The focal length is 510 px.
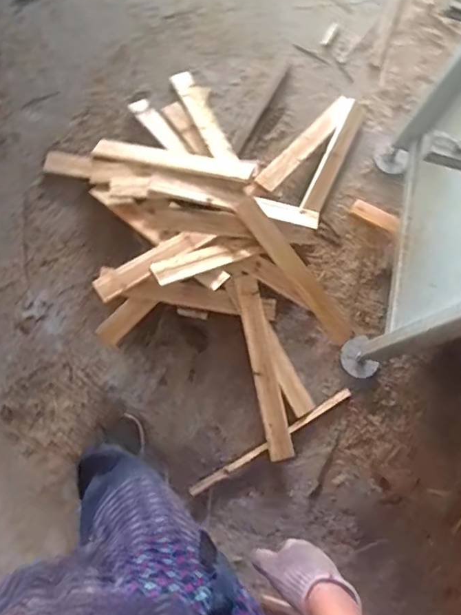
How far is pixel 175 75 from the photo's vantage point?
160.7 centimetres

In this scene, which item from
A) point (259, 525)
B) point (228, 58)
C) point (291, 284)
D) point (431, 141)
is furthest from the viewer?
point (228, 58)

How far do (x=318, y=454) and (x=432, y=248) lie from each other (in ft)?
2.021

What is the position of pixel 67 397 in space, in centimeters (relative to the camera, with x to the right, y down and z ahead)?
(-43.2, 23.7, 137.2)

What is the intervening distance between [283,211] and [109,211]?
512 millimetres

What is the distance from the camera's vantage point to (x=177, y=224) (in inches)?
54.67

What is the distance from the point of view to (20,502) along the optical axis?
129.3cm

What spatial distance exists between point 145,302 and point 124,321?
74mm

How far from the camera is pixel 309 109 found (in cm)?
163.6

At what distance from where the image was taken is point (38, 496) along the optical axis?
130.4cm

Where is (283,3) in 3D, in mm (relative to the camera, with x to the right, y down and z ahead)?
(187, -1068, 1731)

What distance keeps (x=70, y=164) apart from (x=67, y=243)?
24.5 cm

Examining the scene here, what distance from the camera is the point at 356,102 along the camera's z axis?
64.98 inches

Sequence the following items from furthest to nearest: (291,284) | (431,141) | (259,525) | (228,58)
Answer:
(228,58) → (291,284) → (259,525) → (431,141)

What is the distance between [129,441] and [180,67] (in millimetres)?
1172

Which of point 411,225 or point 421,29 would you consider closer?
point 411,225

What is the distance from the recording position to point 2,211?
1.449 metres

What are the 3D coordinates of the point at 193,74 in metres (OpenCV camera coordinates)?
(-0.123, -0.761, 1.626)

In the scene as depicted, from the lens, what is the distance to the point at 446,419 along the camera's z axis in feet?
4.824

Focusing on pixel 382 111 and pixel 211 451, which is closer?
pixel 211 451

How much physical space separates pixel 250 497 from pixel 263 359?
13.98 inches

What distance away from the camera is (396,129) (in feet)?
5.505
